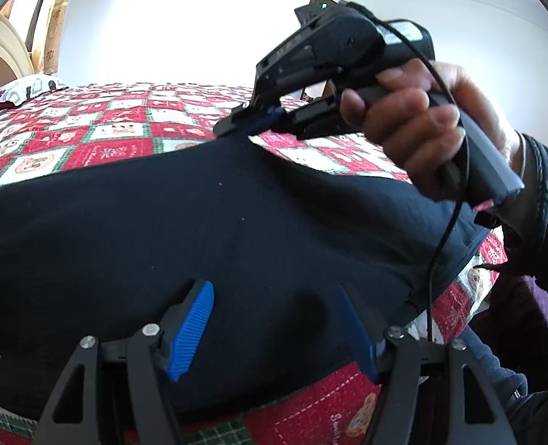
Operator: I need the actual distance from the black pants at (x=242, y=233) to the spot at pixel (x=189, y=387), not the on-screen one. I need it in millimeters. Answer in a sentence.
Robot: distance from the black pants at (x=242, y=233) to the spot at pixel (x=189, y=387) is roughly 92 mm
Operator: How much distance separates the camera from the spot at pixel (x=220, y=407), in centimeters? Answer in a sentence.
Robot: Relative to the camera, the spot at pixel (x=220, y=407) sits at a depth of 7.4 cm.
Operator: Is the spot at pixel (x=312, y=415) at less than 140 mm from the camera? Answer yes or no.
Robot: yes
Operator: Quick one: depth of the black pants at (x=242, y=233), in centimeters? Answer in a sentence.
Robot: The black pants at (x=242, y=233) has a depth from the camera of 14.0 cm.
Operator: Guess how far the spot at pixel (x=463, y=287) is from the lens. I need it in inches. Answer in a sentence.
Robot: The spot at pixel (x=463, y=287) appears at a camera distance of 7.8 in.
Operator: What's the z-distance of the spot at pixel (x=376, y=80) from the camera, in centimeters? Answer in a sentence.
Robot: The spot at pixel (x=376, y=80) appears at a camera distance of 11.8 cm.
